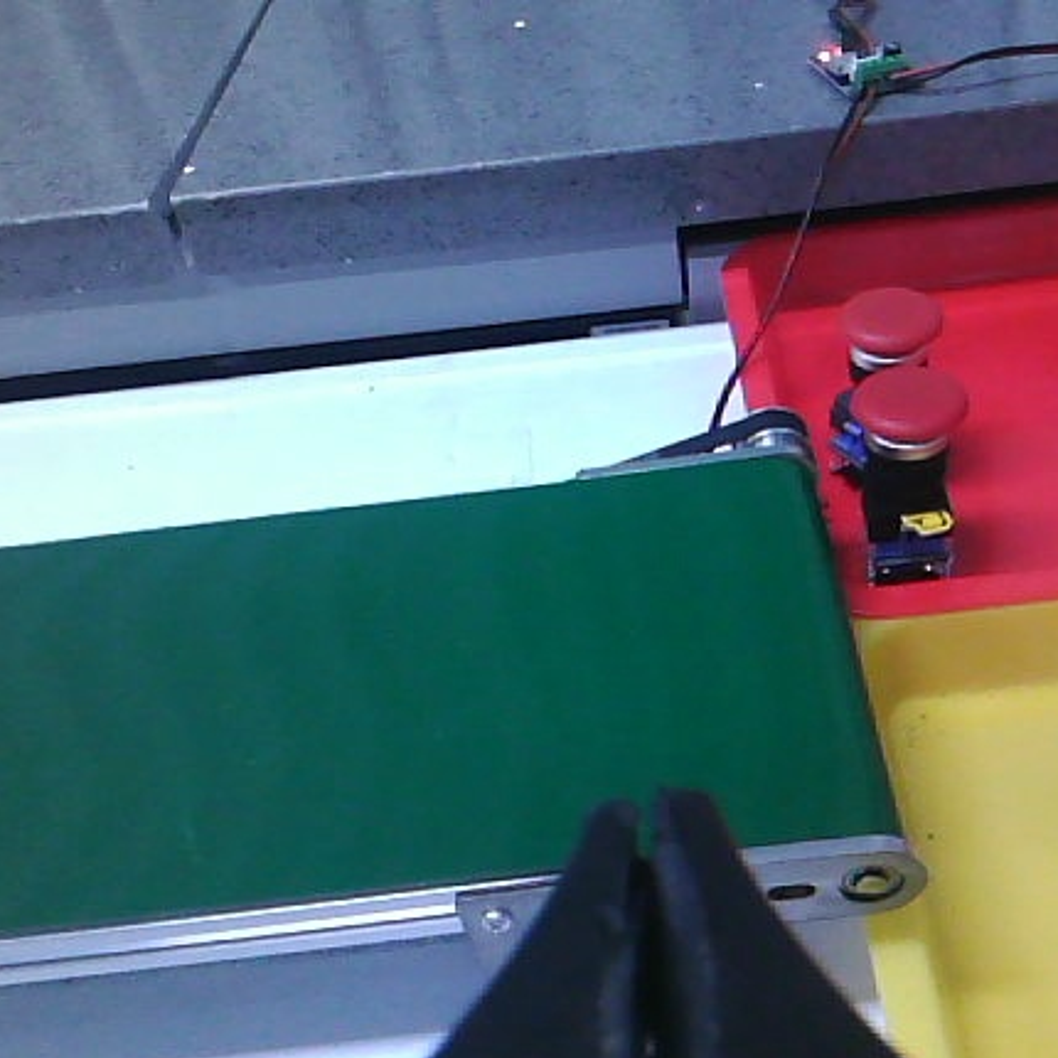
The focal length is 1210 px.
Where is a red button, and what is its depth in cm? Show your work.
Position in the image: (909, 404)
Opposite edges: (852, 405), (968, 405)
Size in pixels = 968 - 852 = 116 px
True size: about 3.7 cm
Depth = focal length * true size / size in pixels = 1210 * 3.7 / 116 = 38.6 cm
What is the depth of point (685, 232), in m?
0.580
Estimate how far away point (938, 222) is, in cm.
56.4
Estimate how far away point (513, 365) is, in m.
0.583
